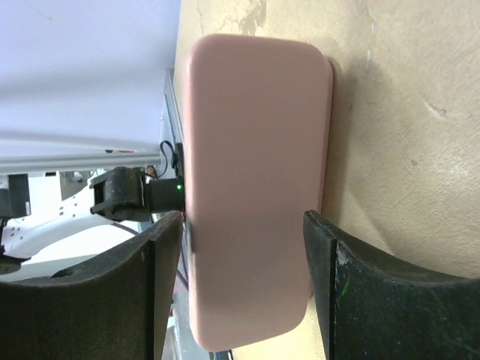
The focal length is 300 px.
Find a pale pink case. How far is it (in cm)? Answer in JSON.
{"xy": [257, 93], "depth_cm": 13.5}
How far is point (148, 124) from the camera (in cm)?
80.1
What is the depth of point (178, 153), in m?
0.57
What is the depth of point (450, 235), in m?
0.11
